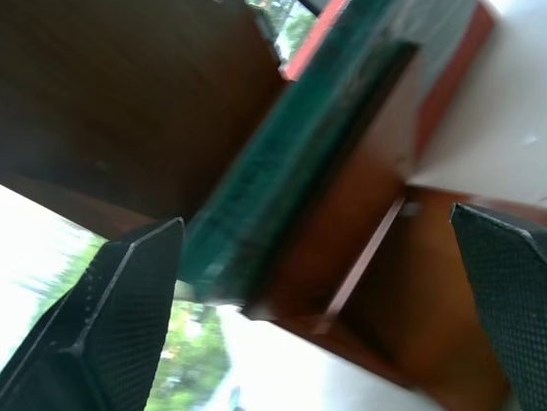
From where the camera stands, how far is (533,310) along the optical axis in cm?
7.0

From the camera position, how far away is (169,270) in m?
0.095

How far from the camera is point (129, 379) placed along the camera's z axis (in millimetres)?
71

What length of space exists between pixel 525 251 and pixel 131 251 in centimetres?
7.6

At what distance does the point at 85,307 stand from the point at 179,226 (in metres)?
0.043

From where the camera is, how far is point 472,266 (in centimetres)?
9.4

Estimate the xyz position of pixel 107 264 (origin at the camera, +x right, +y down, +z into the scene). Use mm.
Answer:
(-31, 11, 72)

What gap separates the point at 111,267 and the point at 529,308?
0.258ft

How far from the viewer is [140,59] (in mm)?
235

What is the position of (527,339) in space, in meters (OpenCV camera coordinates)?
(0.049, 0.026, 0.072)

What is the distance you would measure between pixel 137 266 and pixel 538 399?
0.080 m

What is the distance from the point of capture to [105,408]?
65 millimetres

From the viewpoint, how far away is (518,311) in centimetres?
7.5

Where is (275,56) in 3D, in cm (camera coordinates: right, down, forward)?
(0.2, -13.0, 33.5)

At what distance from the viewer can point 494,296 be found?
0.084m

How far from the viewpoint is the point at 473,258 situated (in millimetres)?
94
